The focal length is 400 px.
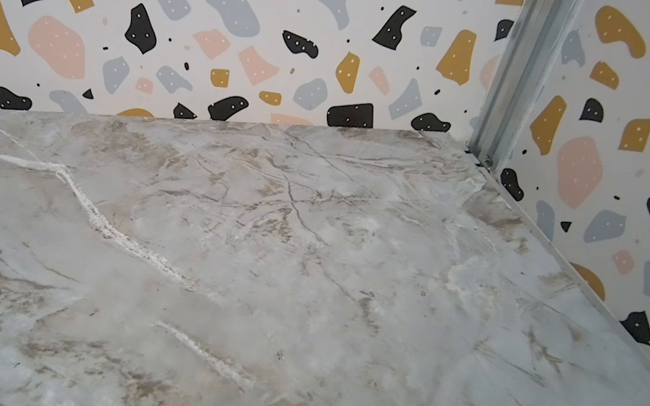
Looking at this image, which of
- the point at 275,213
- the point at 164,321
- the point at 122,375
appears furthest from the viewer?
the point at 275,213

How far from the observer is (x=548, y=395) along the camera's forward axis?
239 millimetres

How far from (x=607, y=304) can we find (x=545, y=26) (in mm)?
258

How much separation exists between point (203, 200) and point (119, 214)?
0.068 meters

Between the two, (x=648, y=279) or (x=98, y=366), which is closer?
(x=98, y=366)

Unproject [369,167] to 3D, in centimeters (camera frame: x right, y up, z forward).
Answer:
(4.0, 3.1, 41.8)

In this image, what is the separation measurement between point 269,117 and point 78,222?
0.260 metres

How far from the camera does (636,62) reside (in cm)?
39.1

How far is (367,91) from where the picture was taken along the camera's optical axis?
0.494 meters

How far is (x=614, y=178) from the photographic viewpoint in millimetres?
397

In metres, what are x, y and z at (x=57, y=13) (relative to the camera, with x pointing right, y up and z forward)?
(-0.276, 0.183, 0.393)

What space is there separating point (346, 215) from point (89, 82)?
12.81 inches

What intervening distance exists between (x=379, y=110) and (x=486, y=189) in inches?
6.12

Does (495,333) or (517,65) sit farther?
(517,65)

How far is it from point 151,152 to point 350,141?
212mm

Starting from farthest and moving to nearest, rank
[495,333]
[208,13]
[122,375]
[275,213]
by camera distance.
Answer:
1. [208,13]
2. [275,213]
3. [495,333]
4. [122,375]

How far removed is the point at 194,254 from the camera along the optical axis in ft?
0.906

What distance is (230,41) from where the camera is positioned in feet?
1.447

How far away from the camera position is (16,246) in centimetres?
25.0

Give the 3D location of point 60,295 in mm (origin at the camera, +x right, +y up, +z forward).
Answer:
(-165, -54, 224)

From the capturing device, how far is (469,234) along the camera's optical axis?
0.352 meters

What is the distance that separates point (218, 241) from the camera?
0.290 metres

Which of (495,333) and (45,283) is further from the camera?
(495,333)
